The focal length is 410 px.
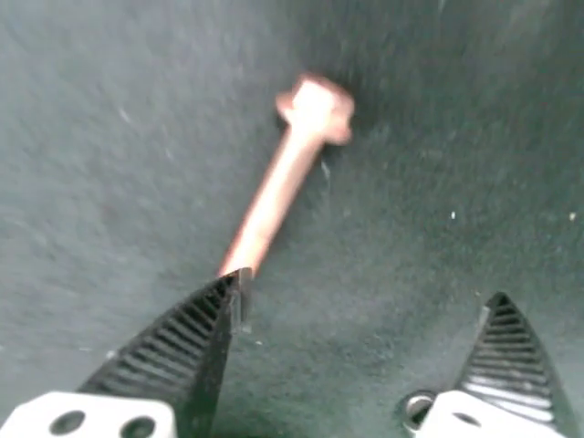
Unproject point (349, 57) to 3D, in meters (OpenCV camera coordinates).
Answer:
(0.017, -0.047, 0.123)

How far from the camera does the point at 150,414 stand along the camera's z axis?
0.240ft

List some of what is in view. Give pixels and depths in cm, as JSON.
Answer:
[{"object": "desk", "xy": [91, 138], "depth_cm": 12.6}, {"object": "bolt", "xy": [283, 183], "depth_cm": 12.9}]

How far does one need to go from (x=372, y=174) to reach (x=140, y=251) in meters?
0.084

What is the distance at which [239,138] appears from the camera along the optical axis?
0.130 m

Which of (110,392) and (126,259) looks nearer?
(110,392)

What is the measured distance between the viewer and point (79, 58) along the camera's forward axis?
4.61 inches

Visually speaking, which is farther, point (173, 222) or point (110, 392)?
point (173, 222)

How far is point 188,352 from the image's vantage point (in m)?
0.093

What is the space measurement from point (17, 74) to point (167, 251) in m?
0.069

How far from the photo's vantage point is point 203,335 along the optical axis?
99mm

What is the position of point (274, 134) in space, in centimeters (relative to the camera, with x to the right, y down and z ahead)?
(-0.6, -2.6, 13.0)

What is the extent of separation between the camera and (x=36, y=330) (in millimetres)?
155

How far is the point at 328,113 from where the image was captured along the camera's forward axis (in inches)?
4.77

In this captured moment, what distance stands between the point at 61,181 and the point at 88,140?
0.017 m

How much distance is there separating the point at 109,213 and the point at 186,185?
2.8 cm

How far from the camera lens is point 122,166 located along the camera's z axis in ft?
0.429
